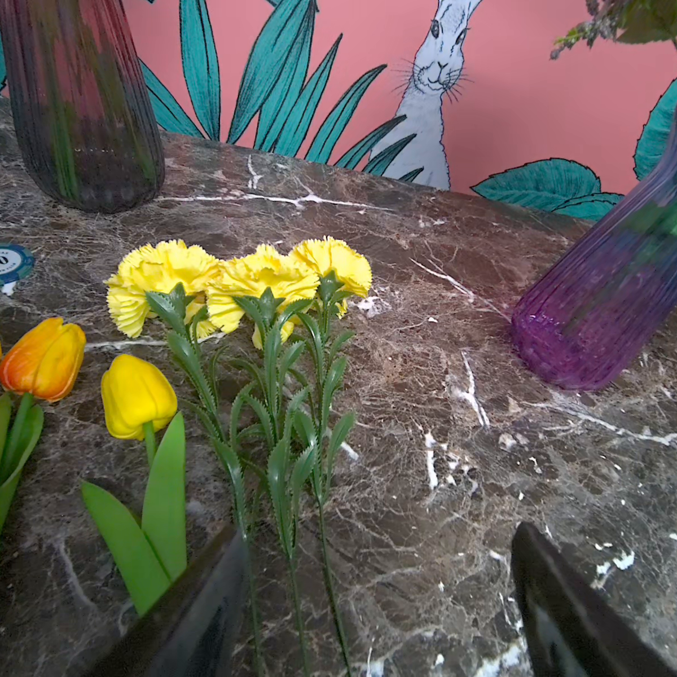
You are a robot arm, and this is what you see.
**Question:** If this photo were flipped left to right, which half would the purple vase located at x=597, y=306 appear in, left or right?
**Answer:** left

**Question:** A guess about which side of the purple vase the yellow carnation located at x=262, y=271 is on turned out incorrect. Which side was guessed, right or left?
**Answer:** right

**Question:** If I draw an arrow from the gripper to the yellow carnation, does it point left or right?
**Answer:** left

